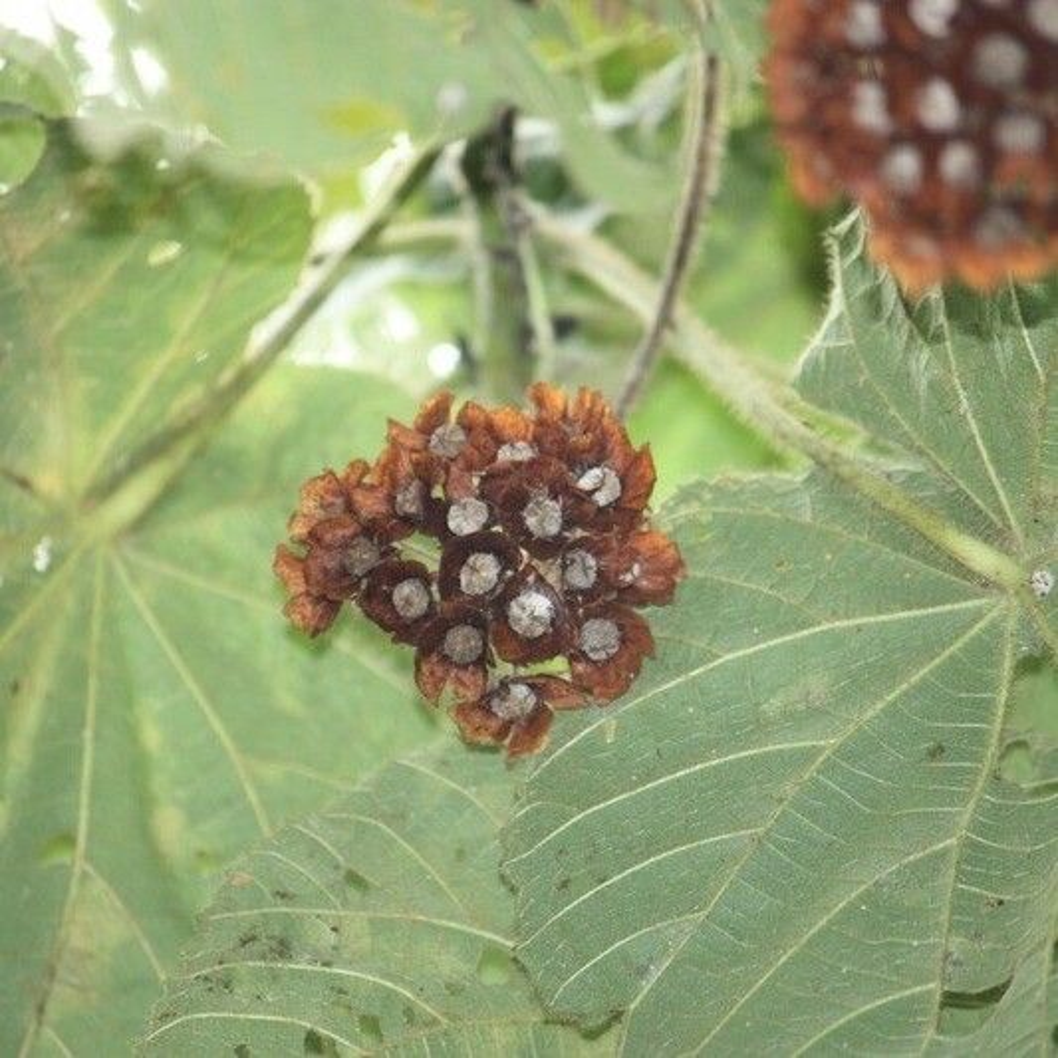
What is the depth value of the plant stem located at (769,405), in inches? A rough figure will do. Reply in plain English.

The plant stem located at (769,405) is at a depth of 19 inches.

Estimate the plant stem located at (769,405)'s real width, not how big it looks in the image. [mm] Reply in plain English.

Measured across, the plant stem located at (769,405) comes to 8 millimeters.

